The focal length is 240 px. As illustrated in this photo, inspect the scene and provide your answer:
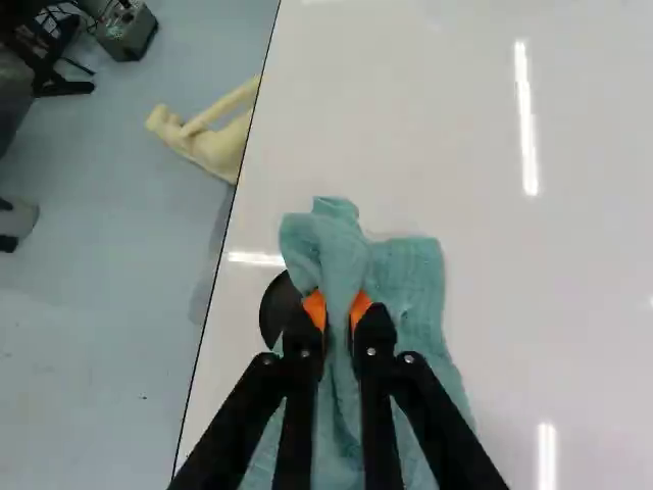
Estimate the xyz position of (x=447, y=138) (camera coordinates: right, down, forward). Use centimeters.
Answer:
(10.7, -11.3, 23.7)

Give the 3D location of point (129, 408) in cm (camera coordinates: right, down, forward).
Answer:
(-83.7, 62.0, 96.1)

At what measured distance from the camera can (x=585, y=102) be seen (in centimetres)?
23.2

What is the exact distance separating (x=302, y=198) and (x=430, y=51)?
0.737ft

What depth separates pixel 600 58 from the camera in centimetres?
24.5

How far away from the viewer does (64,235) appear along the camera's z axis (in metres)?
1.25

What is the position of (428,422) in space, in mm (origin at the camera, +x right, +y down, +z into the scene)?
(37, 69, 100)

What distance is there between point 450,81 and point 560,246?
0.20 m

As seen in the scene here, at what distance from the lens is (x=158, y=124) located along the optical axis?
3.896 feet

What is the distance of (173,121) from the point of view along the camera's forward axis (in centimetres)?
121.7

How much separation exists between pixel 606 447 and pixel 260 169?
0.35m

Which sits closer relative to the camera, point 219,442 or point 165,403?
point 219,442

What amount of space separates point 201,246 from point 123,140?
904 mm

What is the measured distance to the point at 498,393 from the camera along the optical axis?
174 mm

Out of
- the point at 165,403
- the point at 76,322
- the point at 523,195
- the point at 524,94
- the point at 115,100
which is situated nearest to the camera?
the point at 523,195

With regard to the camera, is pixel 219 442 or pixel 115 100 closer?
pixel 219 442

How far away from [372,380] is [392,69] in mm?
307

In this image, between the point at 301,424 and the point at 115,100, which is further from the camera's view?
the point at 115,100

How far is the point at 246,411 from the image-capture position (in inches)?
3.91

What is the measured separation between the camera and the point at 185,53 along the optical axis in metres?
1.51

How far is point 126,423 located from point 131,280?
590 millimetres

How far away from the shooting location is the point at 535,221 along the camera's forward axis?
206 mm

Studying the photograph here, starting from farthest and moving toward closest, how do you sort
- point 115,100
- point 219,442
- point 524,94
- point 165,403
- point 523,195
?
point 115,100
point 165,403
point 524,94
point 523,195
point 219,442
